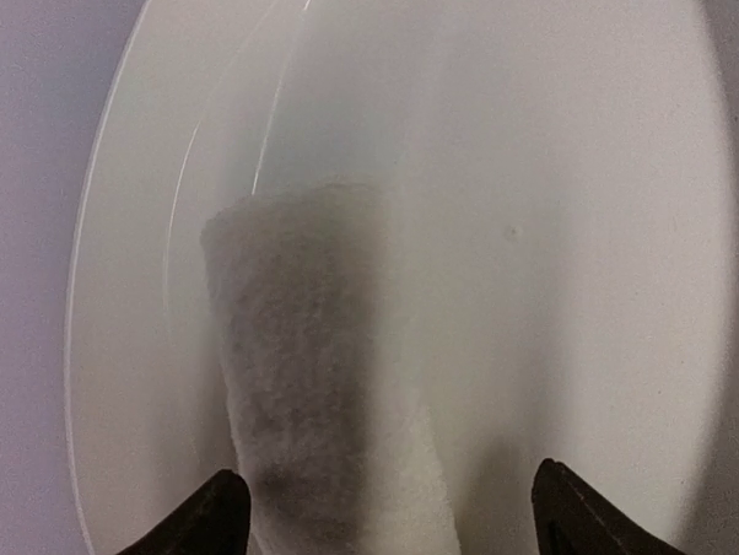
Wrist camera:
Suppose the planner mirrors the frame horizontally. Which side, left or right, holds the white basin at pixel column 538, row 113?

left

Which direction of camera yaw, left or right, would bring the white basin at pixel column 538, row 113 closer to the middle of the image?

right

